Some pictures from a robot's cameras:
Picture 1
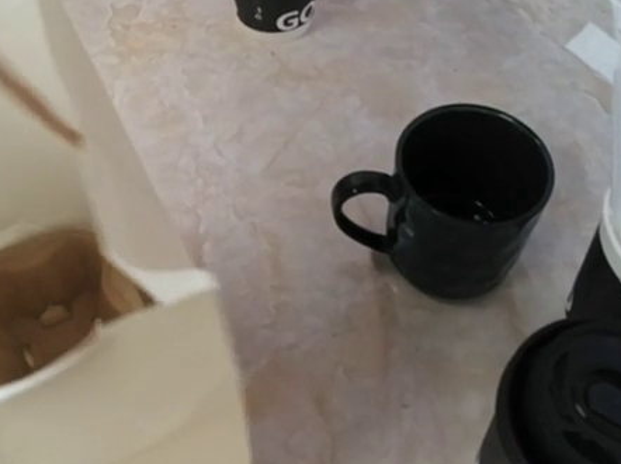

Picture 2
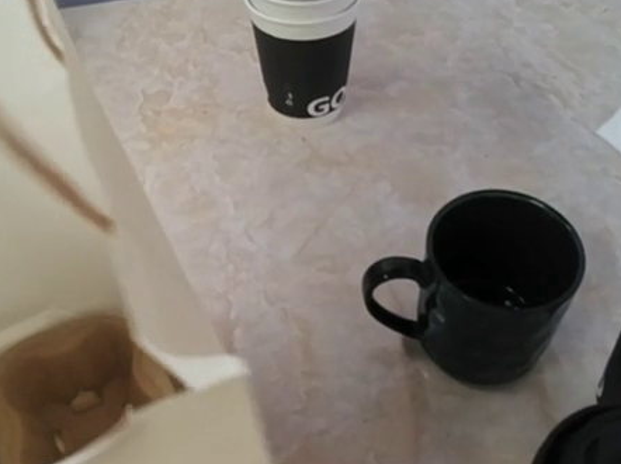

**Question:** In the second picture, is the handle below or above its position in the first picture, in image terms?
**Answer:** Below.

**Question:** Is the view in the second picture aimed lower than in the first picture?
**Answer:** No.

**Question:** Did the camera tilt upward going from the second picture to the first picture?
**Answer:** No.

